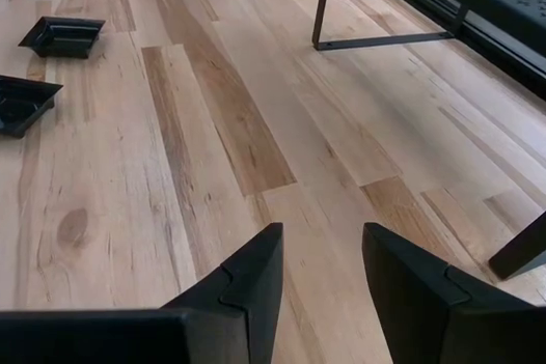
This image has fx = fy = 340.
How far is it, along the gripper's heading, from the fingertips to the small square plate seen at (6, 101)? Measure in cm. Something like 18.4 cm.
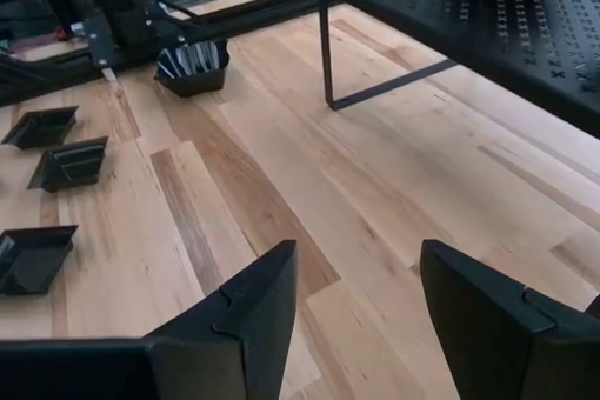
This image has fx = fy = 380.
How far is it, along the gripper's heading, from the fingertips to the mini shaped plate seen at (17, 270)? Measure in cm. Something like 15.3 cm.
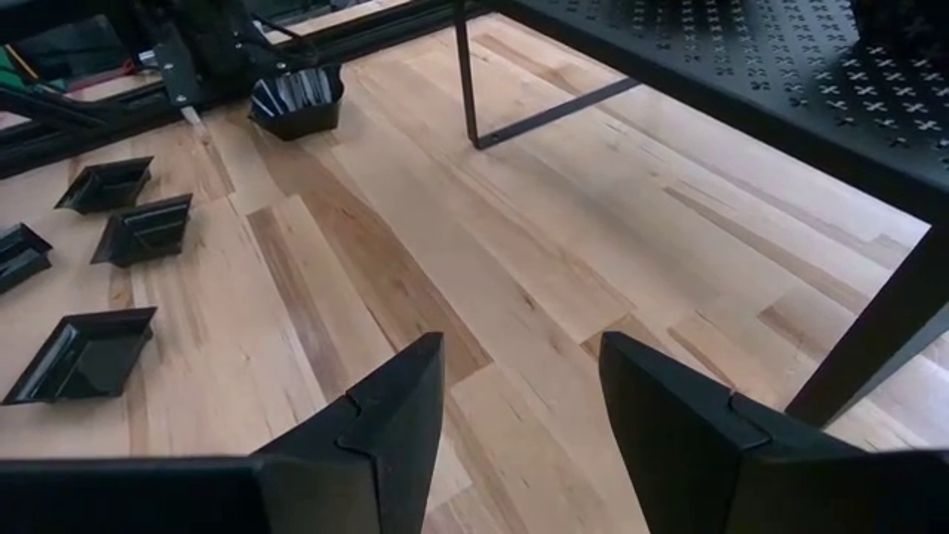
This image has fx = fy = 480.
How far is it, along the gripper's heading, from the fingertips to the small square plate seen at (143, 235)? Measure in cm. Something like 24.9 cm.
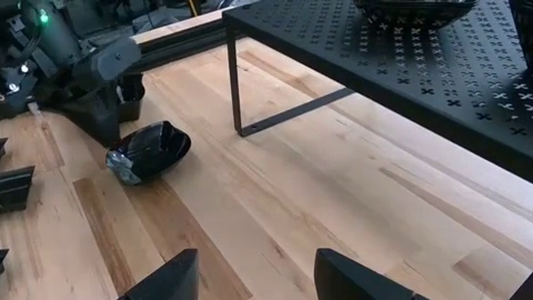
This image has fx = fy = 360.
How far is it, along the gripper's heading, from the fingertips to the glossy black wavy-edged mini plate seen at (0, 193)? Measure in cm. Something like 26.4 cm.
